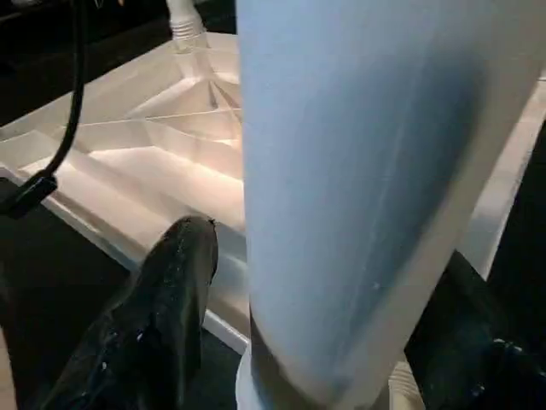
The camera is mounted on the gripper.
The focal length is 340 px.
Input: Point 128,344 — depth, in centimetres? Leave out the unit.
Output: 5.3
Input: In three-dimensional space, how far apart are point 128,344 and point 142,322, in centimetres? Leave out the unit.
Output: 0.4
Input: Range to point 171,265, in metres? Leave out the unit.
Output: 0.067
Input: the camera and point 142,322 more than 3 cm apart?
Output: Yes.
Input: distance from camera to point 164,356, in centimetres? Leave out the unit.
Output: 5.6
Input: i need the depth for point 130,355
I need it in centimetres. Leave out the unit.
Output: 5.3
